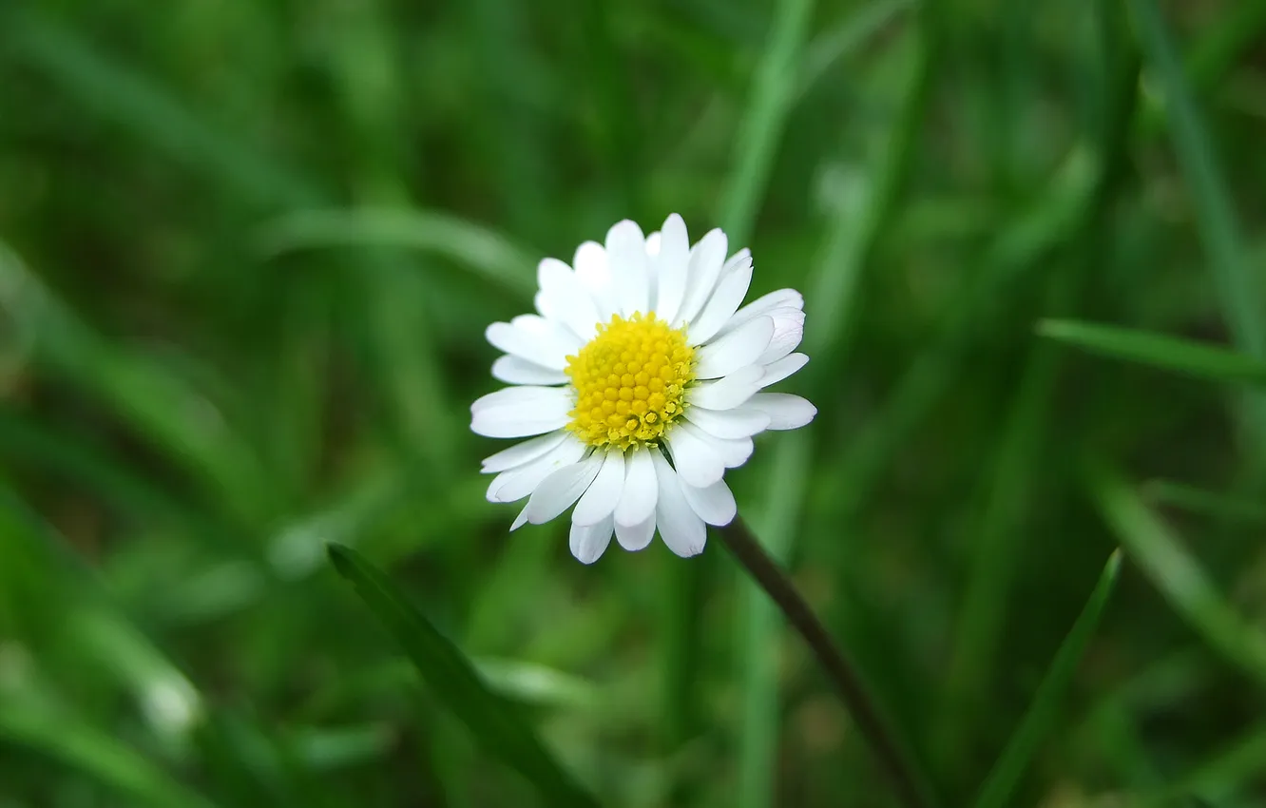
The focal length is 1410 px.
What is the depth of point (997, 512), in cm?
12.5
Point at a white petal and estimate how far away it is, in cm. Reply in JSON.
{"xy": [672, 267], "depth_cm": 8.4}
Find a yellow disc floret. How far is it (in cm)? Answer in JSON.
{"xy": [629, 381], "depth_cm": 8.1}
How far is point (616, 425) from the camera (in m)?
0.082
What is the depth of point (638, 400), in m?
0.081
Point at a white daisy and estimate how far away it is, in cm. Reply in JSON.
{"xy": [638, 389], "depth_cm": 8.1}
